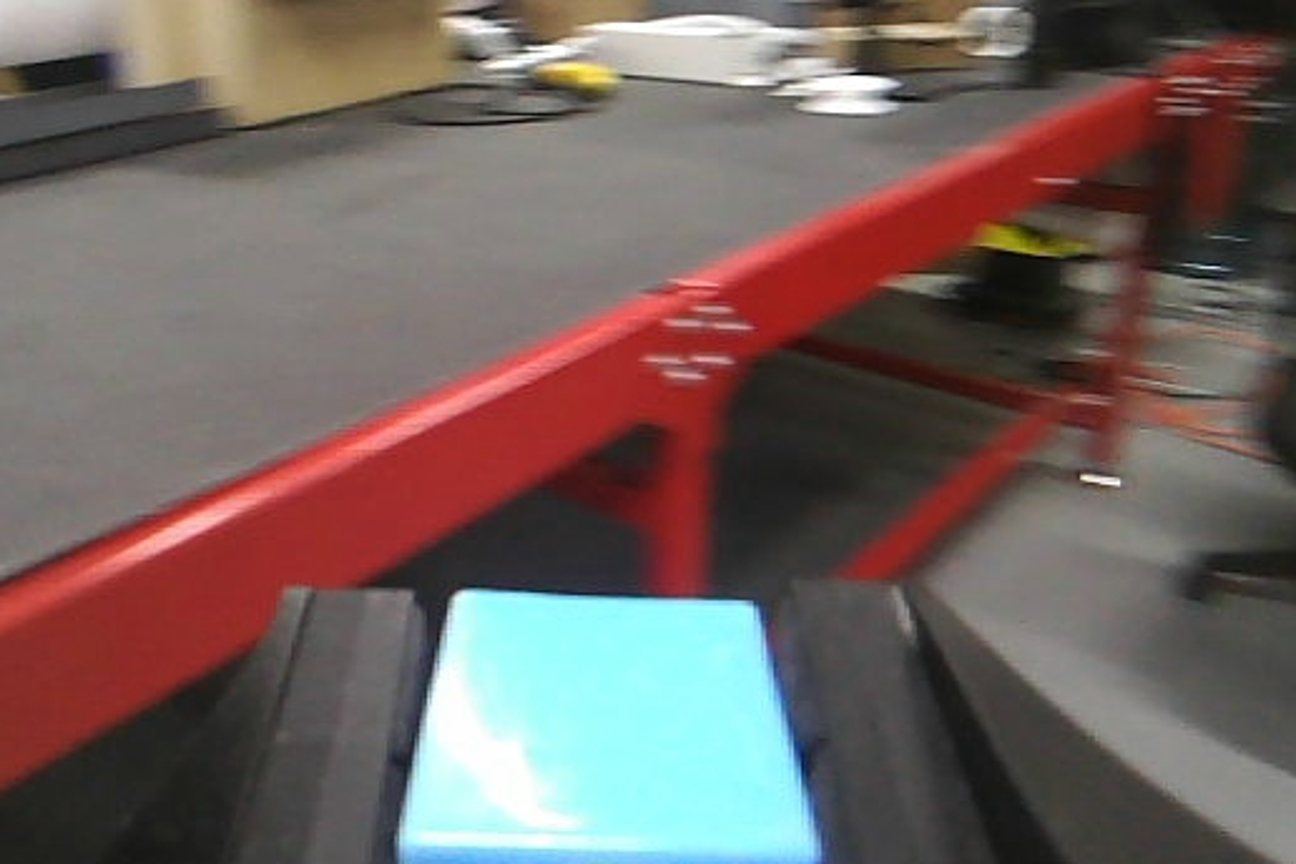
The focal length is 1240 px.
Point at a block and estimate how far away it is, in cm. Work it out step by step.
Location: (611, 747)
Endpoints: (408, 786), (807, 786)
Size in the image = 807 - 408 = 399 px
Actual size ≈ 3.0 cm
Distance = focal length · actual size / size in the image = 1240 · 3.0 / 399 = 9.3 cm
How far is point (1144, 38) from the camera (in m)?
1.900
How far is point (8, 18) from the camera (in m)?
1.811
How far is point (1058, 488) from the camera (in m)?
2.216
